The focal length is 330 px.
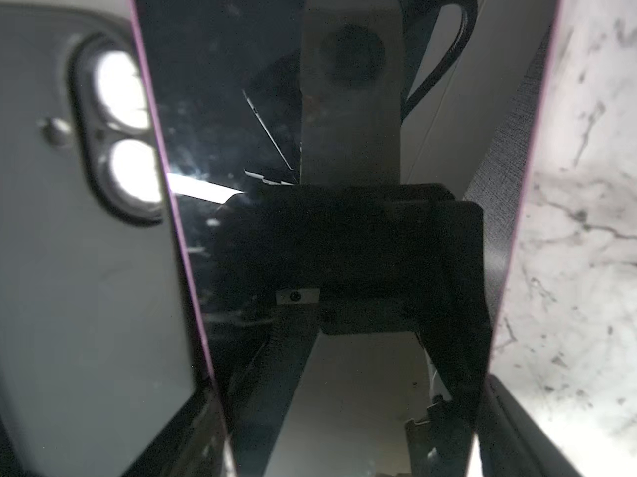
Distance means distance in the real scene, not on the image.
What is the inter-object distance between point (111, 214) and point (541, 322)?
4.68 inches

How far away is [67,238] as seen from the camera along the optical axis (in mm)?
97

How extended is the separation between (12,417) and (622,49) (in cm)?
20.2

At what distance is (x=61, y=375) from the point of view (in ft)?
0.388

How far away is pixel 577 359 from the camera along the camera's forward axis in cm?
9.2

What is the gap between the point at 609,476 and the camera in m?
0.109

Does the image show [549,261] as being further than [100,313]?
No

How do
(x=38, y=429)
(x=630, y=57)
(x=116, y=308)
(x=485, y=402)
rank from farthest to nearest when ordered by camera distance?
(x=38, y=429) > (x=116, y=308) > (x=485, y=402) > (x=630, y=57)

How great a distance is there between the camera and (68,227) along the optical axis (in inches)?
3.75

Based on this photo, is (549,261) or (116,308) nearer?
(549,261)

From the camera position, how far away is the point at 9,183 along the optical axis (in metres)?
0.092

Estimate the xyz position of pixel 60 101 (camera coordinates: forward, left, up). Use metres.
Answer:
(0.082, 0.059, 0.030)

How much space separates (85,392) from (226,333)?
0.224 feet

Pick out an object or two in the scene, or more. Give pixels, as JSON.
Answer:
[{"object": "phone", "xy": [356, 127]}]

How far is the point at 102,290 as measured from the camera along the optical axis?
0.102 metres

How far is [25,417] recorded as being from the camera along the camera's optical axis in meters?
0.128

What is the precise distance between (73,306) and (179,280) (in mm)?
34

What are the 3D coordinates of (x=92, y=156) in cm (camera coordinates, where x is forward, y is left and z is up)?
(8.6, 5.4, 1.9)
